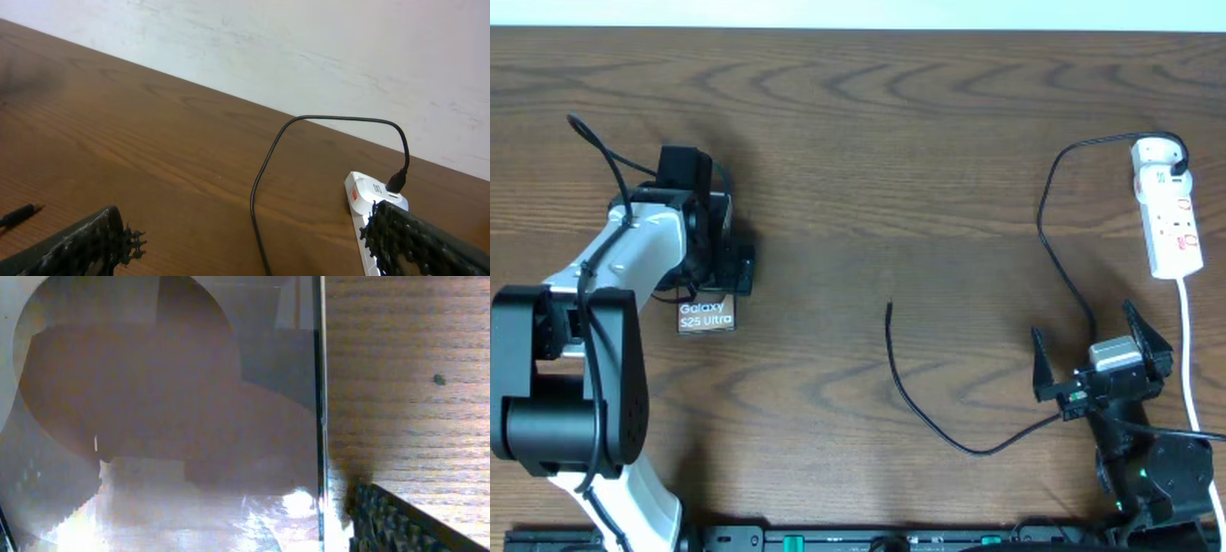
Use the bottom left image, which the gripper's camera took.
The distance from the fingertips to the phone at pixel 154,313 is 4.9 centimeters.
